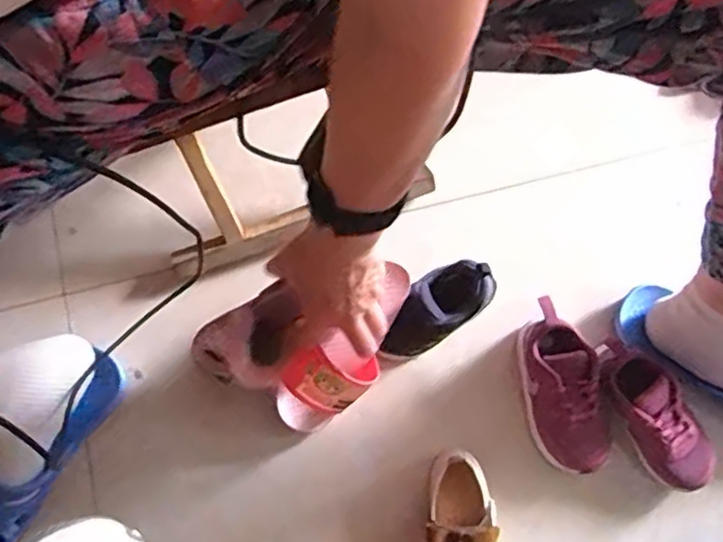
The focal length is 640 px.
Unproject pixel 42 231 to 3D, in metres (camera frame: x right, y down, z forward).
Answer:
(-0.371, -0.046, 0.763)

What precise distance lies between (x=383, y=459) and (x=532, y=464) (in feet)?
0.525

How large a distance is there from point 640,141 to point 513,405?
347 millimetres

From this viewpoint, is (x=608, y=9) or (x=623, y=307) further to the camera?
(x=623, y=307)

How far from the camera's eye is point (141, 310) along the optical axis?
2.404ft

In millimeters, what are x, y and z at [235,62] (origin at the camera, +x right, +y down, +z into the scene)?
(-66, -110, 344)

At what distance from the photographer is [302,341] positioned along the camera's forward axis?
59.4 centimetres

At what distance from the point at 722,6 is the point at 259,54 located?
0.241 metres

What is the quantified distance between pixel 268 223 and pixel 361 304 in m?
0.213

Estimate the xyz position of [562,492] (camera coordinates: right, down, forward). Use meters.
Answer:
(0.214, 0.235, 0.675)

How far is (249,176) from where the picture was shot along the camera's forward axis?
29.48 inches

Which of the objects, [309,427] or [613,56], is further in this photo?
[309,427]

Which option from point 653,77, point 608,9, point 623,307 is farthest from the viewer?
point 623,307

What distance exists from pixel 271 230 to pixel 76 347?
232 millimetres

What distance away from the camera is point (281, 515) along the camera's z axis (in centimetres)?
69.9

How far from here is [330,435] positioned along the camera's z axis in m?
0.719

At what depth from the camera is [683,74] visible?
1.254 feet

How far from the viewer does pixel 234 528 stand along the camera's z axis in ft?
2.279

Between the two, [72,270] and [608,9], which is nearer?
[608,9]

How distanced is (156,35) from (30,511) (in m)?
0.563

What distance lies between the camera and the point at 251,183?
2.470 feet

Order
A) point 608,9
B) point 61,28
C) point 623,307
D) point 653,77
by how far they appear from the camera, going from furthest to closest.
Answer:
point 623,307 > point 653,77 > point 608,9 > point 61,28

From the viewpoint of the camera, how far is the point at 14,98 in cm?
31.9
